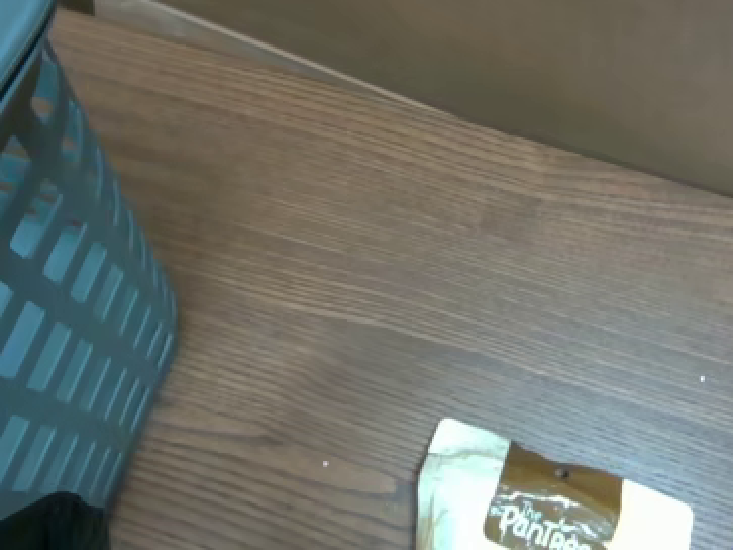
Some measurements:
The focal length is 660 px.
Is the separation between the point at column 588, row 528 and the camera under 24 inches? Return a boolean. True
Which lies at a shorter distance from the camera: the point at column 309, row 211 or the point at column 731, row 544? The point at column 731, row 544.
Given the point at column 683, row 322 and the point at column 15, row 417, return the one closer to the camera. The point at column 15, row 417.
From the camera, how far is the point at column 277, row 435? ~15.7 inches.
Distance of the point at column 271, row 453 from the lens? ~15.5 inches.
